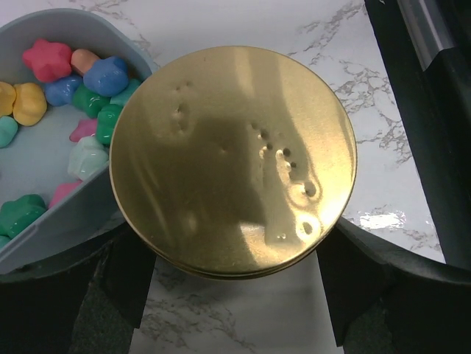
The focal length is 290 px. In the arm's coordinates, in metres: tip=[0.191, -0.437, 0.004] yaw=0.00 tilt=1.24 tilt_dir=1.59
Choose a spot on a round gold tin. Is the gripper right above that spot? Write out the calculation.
Round gold tin: at (232, 153)
Spot straight below the gripper: (236, 214)
Error right in the picture ≈ 0.002 m
Error up in the picture ≈ 0.006 m
Picture right, in the arm's axes = (cos(yaw), sin(yaw)) = (cos(0.00), sin(0.00)) = (1.000, 0.000)
Picture up, in the arm's axes = (-sin(yaw), cos(yaw)) = (0.000, 1.000)
Move = error right × picture right + error up × picture up = 0.002 × (1.000, 0.000) + 0.006 × (0.000, 1.000) = (0.002, 0.006) m
New position = tip + move = (0.191, -0.437) + (0.002, 0.006) = (0.193, -0.431) m
Length of the move = √(0.002² + 0.006²) = 0.006 m
Lined up (within 0.02 m)? 0.006 < 0.02, so yes
